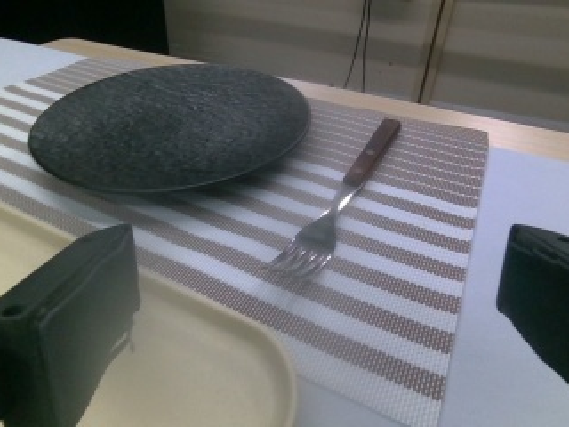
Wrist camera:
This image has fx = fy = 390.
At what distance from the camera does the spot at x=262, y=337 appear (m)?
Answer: 0.16m
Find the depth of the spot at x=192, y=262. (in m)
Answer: 0.21m
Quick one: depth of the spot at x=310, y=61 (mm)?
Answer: 1419mm
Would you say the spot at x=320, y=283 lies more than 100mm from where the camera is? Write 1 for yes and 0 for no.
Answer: 1
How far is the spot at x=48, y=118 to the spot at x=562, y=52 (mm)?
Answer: 1402mm
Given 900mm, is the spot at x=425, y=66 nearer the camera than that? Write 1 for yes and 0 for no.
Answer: 0
